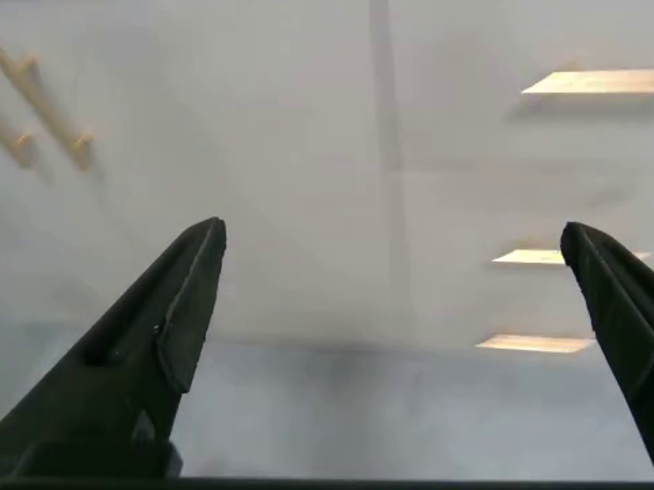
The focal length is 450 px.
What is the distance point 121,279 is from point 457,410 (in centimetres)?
64.2

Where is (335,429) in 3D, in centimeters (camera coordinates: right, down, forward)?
(1.8, 35.5, 85.6)

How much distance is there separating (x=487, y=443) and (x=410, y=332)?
26.3cm

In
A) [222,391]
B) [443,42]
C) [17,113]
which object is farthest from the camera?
[222,391]

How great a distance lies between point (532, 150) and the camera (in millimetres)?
428

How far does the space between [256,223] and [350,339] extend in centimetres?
32.2

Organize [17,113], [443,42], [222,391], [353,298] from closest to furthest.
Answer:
[443,42], [17,113], [353,298], [222,391]

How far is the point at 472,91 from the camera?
1.281 feet

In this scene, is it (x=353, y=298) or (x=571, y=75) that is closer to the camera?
(x=571, y=75)

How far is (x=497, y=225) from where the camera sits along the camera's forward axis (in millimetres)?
521

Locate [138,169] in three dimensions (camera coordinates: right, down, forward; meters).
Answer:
(-0.218, -0.088, 0.538)

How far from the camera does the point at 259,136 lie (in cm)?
47.0

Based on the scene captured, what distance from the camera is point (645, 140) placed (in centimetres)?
39.8

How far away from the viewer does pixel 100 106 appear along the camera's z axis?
0.47m

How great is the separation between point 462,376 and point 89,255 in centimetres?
69.7

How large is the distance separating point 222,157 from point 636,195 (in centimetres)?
45.1

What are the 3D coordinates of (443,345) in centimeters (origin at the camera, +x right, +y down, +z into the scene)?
(20.5, 17.6, 77.0)

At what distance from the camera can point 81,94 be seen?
465mm

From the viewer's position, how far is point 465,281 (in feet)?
2.02

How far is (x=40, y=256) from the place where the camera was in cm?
73.3

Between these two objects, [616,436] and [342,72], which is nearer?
[342,72]

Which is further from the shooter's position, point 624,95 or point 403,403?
point 403,403

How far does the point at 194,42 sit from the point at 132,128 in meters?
0.14
